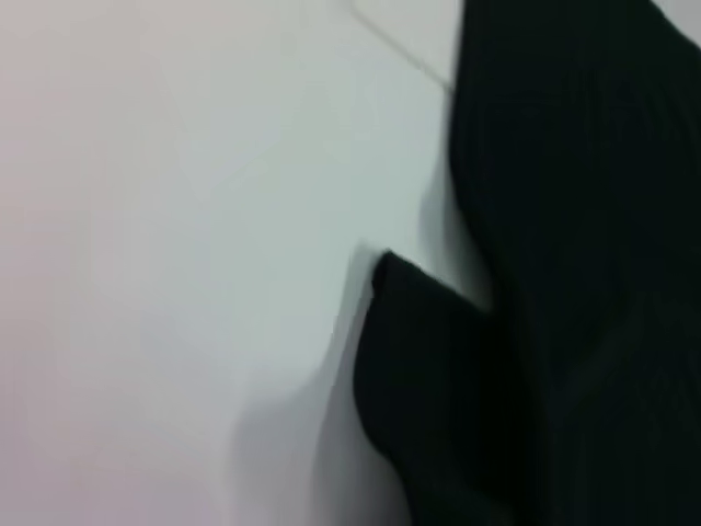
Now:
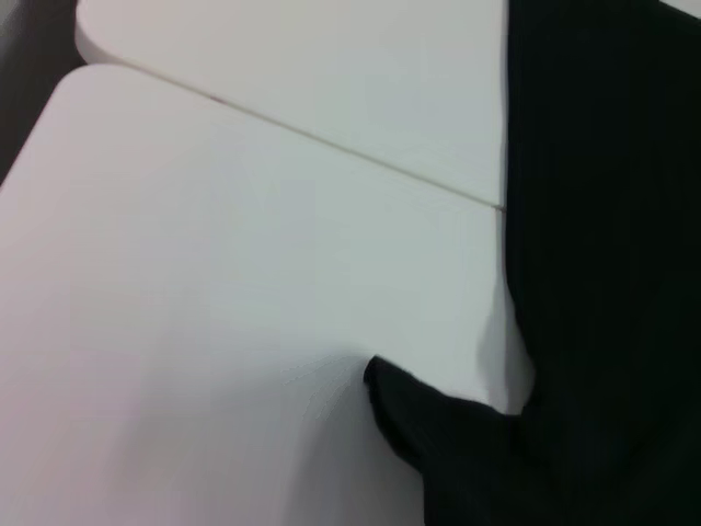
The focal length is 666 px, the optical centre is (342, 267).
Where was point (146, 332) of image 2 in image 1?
[35, 83]
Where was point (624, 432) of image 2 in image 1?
[550, 336]
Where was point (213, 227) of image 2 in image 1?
out of view
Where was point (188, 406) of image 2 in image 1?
[79, 181]
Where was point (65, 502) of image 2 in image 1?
out of view
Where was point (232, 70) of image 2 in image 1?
out of view
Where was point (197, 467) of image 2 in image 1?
[80, 252]
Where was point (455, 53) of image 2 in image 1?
out of view
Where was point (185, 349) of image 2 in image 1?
[84, 117]
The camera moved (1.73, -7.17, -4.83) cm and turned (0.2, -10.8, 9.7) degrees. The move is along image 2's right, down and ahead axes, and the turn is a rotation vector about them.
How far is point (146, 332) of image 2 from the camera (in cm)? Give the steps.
Same point in image 1: (35, 83)
Lens distortion: small
Without the rotation = (35, 83) rotated by (-0.2, 10.8, -9.7) degrees = (152, 138)
Shift in y = 138 - 332 = -194 px
Pixels from centre = 138 - 267 = -129 px
Depth = (focal length * move down - pixels from centre * move ahead) / shift = (666 * (-7.17) - (-129) * (-4.83)) / (-194) = (-4775.22 - 623.07) / (-194) = -5398.29 / (-194) = 27.8 cm
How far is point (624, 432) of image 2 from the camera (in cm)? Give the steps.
Same point in image 1: (550, 336)
Lens distortion: small
Without the rotation = (550, 336) rotated by (-0.2, 10.8, -9.7) degrees = (708, 294)
Shift in y = 294 - 432 = -138 px
Pixels from centre = 294 - 267 = 27 px
Depth = (focal length * move down - pixels from centre * move ahead) / shift = (666 * (-7.17) - 27 * (-4.83)) / (-138) = (-4775.22 - (-130.41)) / (-138) = -4644.81 / (-138) = 33.7 cm
